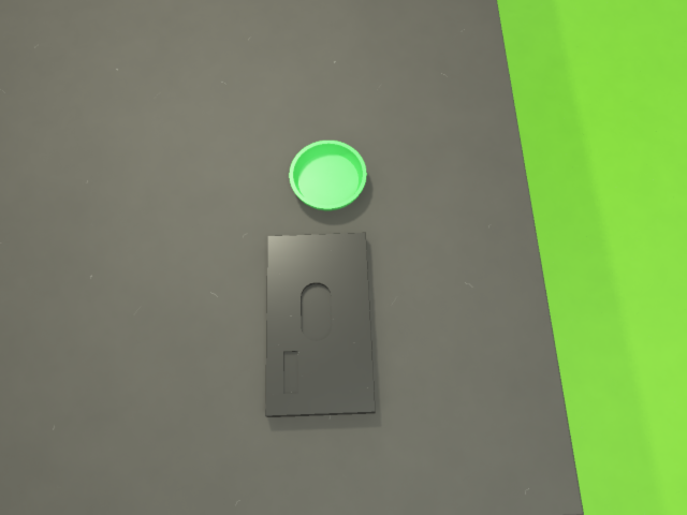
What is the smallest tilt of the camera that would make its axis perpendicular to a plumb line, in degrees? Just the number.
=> 70
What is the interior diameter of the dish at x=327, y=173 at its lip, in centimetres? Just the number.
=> 7
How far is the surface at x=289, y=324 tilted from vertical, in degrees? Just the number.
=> 90
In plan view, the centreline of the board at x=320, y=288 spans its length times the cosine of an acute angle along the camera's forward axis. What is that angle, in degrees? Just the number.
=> 0
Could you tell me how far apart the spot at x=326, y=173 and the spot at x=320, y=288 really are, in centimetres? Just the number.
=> 13
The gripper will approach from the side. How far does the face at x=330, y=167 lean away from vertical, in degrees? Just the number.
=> 90
